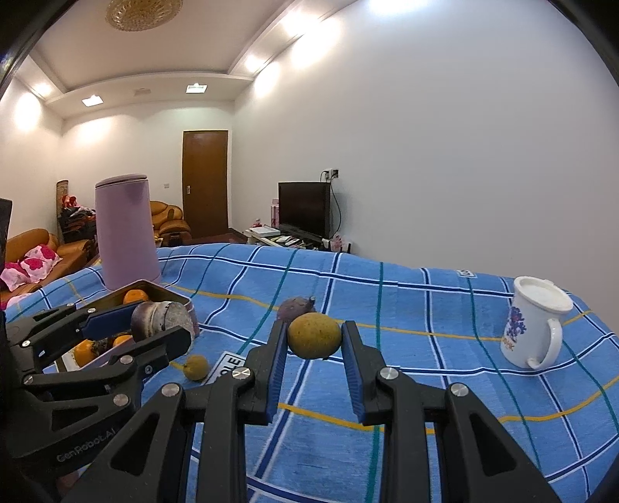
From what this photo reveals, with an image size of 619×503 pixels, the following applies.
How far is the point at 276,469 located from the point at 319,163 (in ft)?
6.902

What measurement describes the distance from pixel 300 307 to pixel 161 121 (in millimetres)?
4701

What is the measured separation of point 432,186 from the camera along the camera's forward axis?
117.0cm

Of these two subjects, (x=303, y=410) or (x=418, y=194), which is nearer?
(x=303, y=410)

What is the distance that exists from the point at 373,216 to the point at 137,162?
4.061 m

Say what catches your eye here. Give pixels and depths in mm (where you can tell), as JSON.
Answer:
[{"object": "yellow-green round fruit", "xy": [314, 336], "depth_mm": 109}, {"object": "white flowered mug", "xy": [532, 329]}, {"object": "tin box", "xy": [169, 295], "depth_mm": 292}]

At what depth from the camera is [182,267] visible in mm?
443

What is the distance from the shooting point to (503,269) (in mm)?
903

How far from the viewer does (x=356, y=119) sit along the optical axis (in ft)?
4.958

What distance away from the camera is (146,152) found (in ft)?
10.107

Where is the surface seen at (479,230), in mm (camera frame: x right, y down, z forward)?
(859, -186, 990)

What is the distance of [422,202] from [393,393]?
1.397 metres

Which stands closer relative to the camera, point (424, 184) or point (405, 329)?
point (405, 329)

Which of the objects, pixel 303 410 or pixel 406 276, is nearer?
pixel 303 410

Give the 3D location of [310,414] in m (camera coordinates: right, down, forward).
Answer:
(-0.001, 0.126, 0.175)

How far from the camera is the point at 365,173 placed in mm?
1566

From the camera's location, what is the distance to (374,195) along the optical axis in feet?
5.042

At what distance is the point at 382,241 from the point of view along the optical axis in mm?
1556
